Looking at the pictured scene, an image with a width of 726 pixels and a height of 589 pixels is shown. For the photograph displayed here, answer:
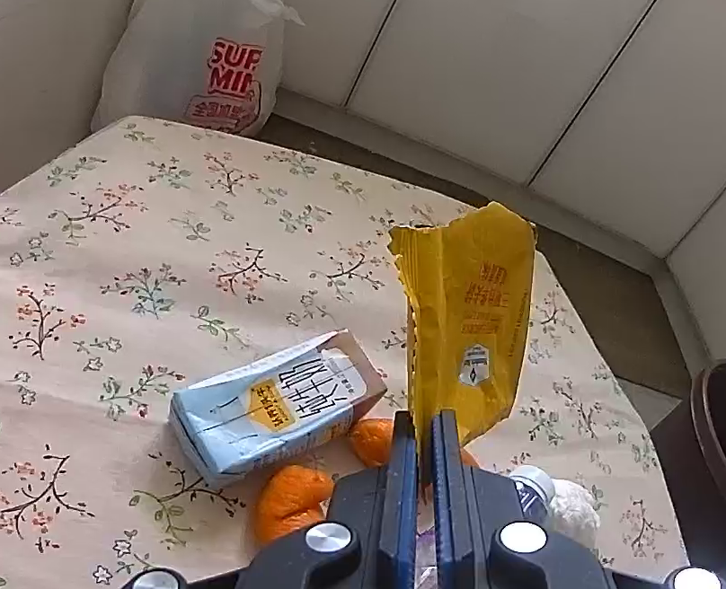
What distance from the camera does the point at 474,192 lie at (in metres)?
1.138

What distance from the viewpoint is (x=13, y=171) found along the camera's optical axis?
622 millimetres

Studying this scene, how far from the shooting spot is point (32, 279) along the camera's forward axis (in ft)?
1.050

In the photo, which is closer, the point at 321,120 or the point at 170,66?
the point at 170,66

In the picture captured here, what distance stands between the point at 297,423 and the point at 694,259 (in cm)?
110.4

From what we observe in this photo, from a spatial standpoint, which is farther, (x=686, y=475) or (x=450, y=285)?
(x=686, y=475)

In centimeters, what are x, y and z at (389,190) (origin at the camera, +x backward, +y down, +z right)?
(-54.5, -10.3, 2.6)

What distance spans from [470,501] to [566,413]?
1.188 feet

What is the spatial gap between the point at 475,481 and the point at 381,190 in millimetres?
465

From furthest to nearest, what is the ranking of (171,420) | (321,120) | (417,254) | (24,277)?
1. (321,120)
2. (24,277)
3. (171,420)
4. (417,254)

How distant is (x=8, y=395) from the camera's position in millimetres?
261

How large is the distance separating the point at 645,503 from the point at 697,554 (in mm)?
138

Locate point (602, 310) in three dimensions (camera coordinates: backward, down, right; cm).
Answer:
(-105.9, 3.2, 48.8)

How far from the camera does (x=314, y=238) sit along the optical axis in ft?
1.487

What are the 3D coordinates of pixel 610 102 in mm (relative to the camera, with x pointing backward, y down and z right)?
(-940, -371, 467)

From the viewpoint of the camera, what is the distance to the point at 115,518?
0.245 meters

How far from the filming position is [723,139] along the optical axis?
0.944 meters

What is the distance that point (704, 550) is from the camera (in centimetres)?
41.9

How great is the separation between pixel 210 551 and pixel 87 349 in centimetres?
13.9

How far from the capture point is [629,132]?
976 millimetres

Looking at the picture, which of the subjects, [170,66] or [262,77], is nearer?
[170,66]

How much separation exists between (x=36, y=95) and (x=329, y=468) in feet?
2.019

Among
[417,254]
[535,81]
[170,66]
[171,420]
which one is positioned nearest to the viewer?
[417,254]
